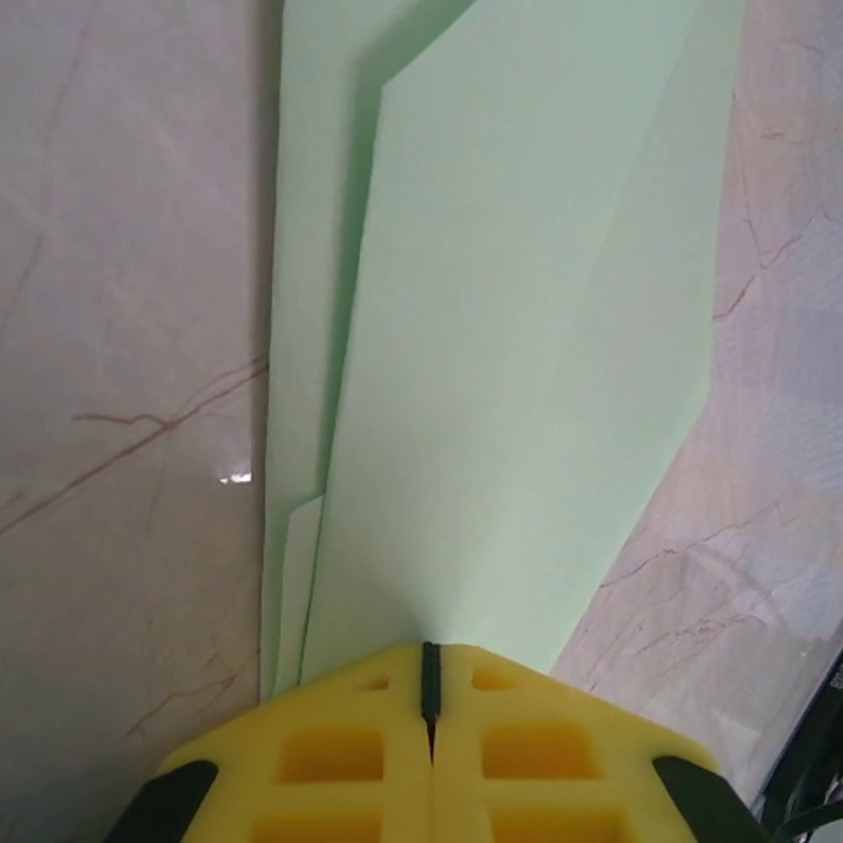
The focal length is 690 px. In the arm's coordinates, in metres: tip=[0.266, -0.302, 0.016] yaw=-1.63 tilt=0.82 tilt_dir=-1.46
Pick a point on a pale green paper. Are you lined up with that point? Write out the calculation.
Pale green paper: at (527, 355)
Where the gripper would land, going straight down: (415, 674)
Error right in the image: about 0.019 m
Error up in the image: about 0.041 m
Image right, in the arm's axes = (cos(yaw), sin(yaw)) = (cos(-1.63), sin(-1.63)) = (-0.059, -0.998)
Image up, in the arm's axes = (-sin(yaw), cos(yaw)) = (0.998, -0.059)
Move = error right * image right + error up * image up = 0.019 * (-0.059, -0.998) + 0.041 * (0.998, -0.059) = (0.040, -0.021) m
Target = tip + move = (0.266, -0.302) + (0.040, -0.021) = (0.306, -0.323) m
Length of the move = sqrt(0.040^2 + (-0.021)^2) = 0.045 m
Lined up (within 0.02 m)? 0.045 >= 0.02, so no
